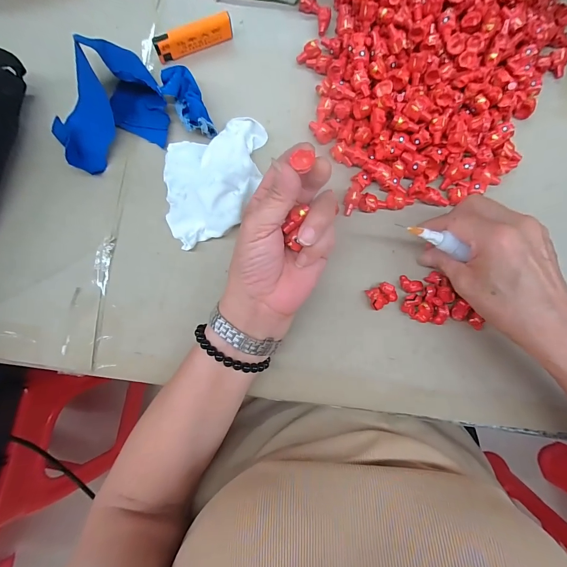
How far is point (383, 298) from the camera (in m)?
0.292
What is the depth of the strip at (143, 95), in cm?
29.6
